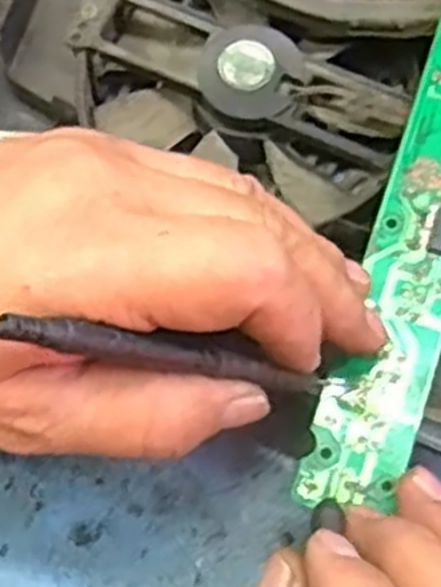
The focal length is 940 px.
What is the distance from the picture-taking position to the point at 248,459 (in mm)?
327

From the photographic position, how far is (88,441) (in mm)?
237

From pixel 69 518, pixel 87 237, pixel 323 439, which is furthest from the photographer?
pixel 69 518

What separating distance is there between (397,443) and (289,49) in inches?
5.78

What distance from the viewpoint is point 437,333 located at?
29.1 cm

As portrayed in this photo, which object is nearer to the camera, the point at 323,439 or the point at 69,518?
the point at 323,439

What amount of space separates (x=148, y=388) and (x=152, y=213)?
0.04 meters

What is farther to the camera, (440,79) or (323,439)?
(440,79)

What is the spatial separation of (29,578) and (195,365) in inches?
4.77

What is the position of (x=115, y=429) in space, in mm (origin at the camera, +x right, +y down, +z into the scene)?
(-27, 34, 235)

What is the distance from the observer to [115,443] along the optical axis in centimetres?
23.7

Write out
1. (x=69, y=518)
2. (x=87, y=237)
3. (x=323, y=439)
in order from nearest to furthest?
(x=87, y=237) → (x=323, y=439) → (x=69, y=518)

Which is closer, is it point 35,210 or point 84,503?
point 35,210

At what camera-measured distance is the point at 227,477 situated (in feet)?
1.07

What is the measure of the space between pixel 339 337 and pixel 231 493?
0.09 meters

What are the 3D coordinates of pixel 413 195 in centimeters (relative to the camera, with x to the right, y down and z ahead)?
(6.2, -3.1, 30.5)

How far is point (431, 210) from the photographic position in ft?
0.99

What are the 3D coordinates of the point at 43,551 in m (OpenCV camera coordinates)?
(-0.060, 0.088, 0.314)

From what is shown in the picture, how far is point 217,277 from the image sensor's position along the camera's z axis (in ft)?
0.72

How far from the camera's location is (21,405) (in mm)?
231

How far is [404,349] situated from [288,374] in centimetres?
5.0

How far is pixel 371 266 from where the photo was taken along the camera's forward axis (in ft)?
0.98

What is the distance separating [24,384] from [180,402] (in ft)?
0.13
